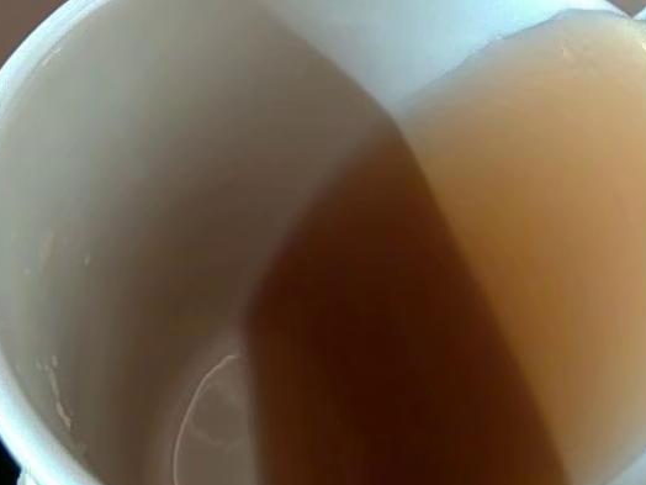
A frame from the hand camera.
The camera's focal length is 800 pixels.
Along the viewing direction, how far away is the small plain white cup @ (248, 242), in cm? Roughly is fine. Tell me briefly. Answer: Measured from the camera, the small plain white cup @ (248, 242) is 14 centimeters away.
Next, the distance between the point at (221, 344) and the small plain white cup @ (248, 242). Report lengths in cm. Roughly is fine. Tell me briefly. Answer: Going straight from the point at (221, 344) to the small plain white cup @ (248, 242) covers 2 centimeters.
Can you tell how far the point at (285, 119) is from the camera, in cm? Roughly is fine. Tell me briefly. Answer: The camera sees the point at (285, 119) at a depth of 13 centimeters.
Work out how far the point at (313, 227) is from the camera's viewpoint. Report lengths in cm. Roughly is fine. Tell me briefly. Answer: The distance between the lens and the point at (313, 227) is 14 centimeters.
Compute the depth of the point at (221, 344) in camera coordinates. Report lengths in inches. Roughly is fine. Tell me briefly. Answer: From the viewpoint of this photo, the point at (221, 344) is 6 inches away.
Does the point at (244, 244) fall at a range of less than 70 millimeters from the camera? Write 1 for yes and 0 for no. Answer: 0
